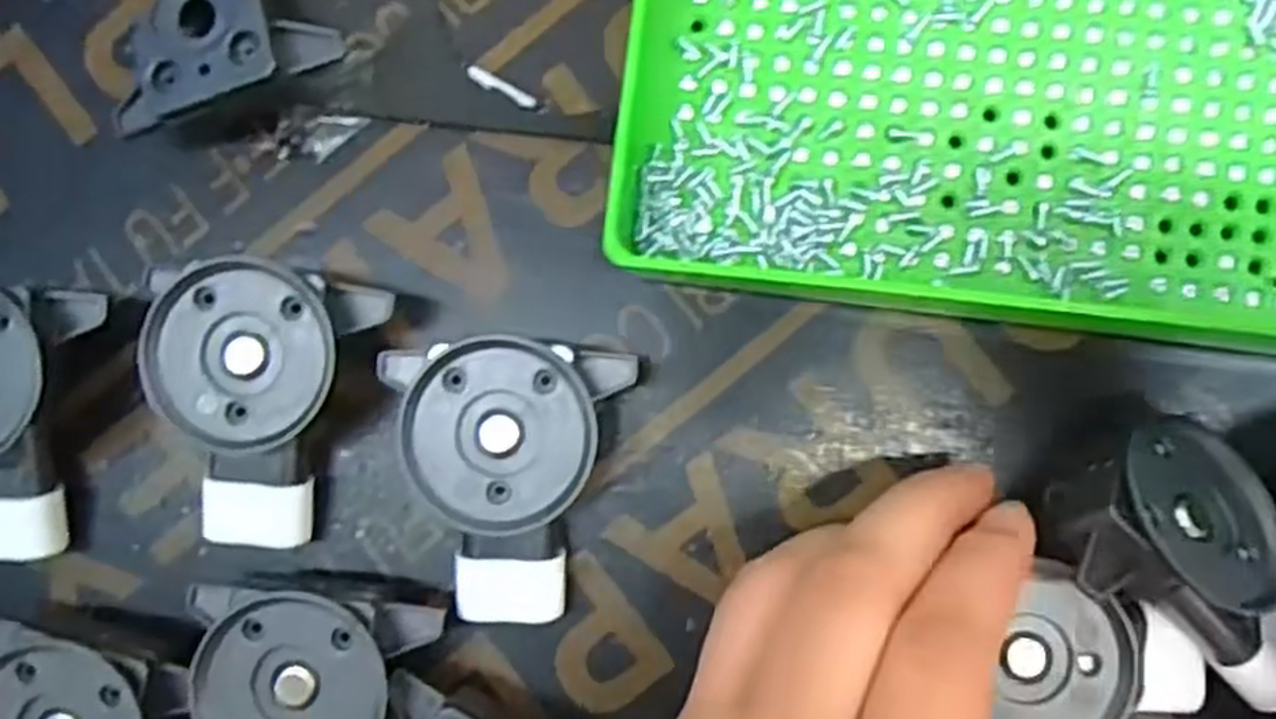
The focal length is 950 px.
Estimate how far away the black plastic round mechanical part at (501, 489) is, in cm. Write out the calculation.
Edges: (510, 335), (510, 624)
Real size ≈ 6.7 cm
Size in the image = 624 - 335 = 289 px
Depth = focal length · real size / size in the image = 950 · 6.7 / 289 = 22.0 cm
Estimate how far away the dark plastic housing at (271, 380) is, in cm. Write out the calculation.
Edges: (265, 260), (265, 548)
Real size ≈ 6.7 cm
Size in the image = 548 - 260 = 288 px
Depth = focal length · real size / size in the image = 950 · 6.7 / 288 = 22.1 cm
